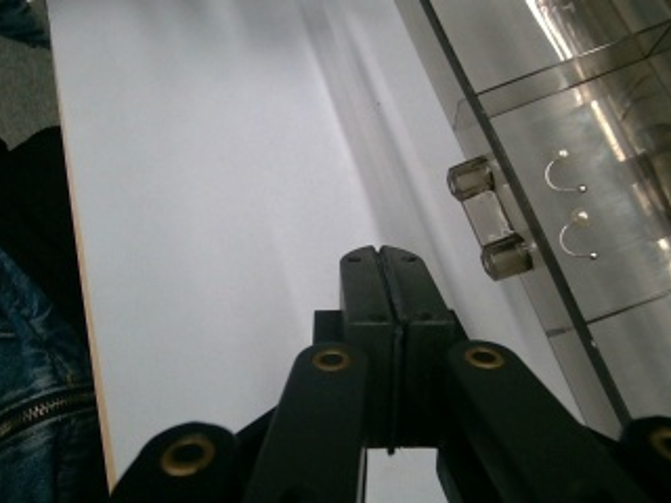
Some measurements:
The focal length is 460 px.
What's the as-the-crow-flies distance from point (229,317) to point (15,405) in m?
0.146 m.

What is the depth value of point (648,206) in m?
0.170 m.

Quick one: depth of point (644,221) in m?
0.168 m.

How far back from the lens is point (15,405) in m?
0.233 m.

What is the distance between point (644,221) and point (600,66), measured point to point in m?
0.064 m.

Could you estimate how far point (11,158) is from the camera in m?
0.326 m.

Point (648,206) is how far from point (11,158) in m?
0.387 m.

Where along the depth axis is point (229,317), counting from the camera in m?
0.176 m.

